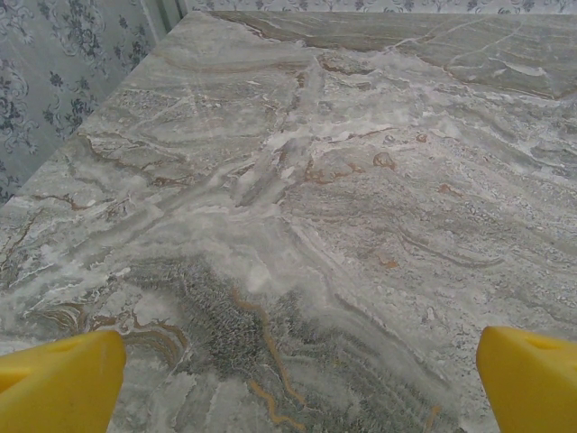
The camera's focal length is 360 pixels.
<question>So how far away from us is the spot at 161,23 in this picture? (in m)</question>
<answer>0.421 metres</answer>
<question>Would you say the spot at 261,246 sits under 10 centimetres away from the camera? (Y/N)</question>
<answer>N</answer>
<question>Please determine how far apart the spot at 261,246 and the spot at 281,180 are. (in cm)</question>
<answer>5.0 centimetres</answer>
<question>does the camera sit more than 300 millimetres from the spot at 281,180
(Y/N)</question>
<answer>N</answer>
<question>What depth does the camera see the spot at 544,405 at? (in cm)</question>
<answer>6.9 centimetres</answer>
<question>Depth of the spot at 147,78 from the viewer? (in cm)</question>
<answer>31.6 centimetres</answer>
